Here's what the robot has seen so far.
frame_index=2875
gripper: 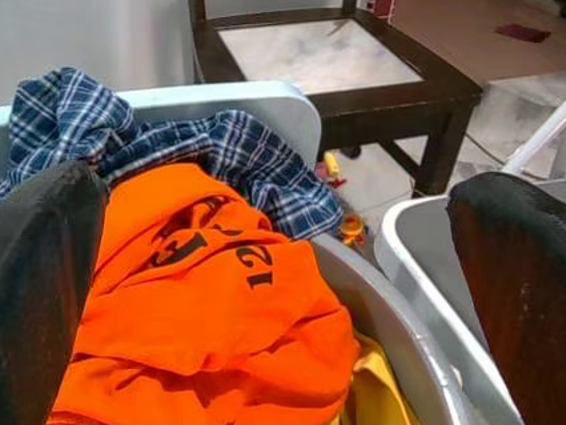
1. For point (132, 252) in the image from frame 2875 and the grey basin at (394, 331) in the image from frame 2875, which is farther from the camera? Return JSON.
{"result": "grey basin at (394, 331) in the image from frame 2875"}
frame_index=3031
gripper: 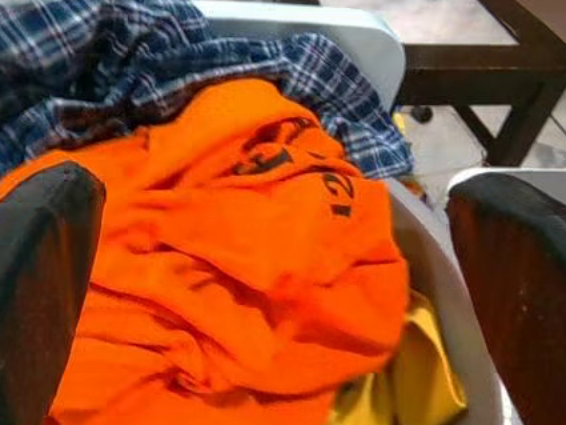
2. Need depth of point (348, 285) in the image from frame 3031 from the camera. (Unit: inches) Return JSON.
{"result_in": 10.9}
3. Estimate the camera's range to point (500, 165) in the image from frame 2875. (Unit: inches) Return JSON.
{"result_in": 54.1}
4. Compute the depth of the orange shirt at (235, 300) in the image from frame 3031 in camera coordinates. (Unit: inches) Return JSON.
{"result_in": 8.5}
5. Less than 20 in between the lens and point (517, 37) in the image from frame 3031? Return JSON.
{"result": false}
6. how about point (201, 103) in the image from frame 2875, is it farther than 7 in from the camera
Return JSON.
{"result": true}
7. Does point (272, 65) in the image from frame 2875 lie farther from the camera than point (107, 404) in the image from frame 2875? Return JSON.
{"result": true}
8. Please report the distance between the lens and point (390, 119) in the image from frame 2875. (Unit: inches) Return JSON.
{"result_in": 32.4}
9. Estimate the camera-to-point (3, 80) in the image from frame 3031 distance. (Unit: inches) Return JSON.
{"result_in": 9.4}
